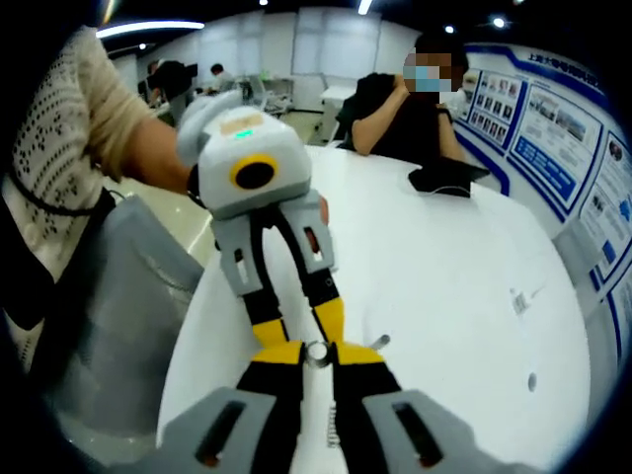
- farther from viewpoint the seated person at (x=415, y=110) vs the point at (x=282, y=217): The seated person at (x=415, y=110)
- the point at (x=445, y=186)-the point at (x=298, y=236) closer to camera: The point at (x=298, y=236)
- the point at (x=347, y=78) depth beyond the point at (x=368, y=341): 2601 mm
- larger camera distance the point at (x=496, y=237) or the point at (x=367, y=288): The point at (x=496, y=237)
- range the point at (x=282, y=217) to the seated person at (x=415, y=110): 661 mm
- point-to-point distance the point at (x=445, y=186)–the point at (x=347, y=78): 3661 mm
